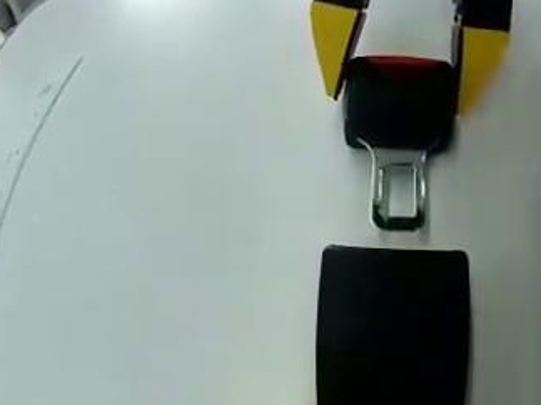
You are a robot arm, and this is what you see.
Report the depth value at point [516, 60].
[A] 110 millimeters
[B] 258 millimeters
[C] 168 millimeters
[C]

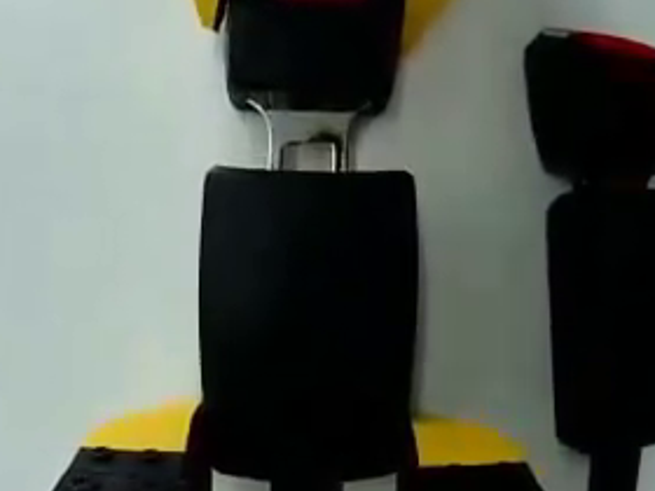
Report the depth value at point [113, 274].
[A] 134 millimeters
[B] 78 millimeters
[C] 45 millimeters
[D] 26 millimeters
[A]

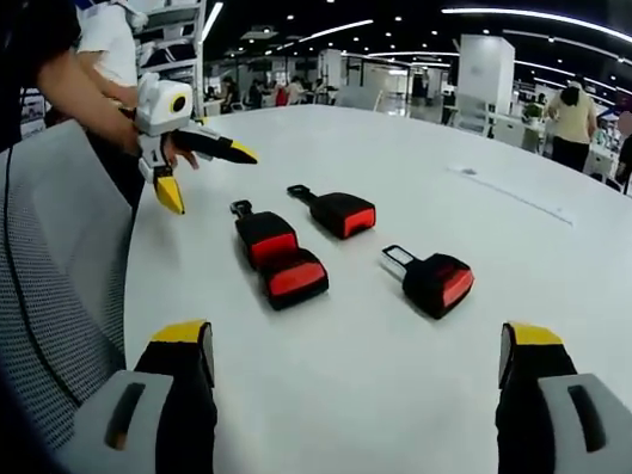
Report the depth value at point [470, 213].
[A] 348 millimeters
[B] 85 millimeters
[C] 172 millimeters
[D] 42 millimeters
[A]

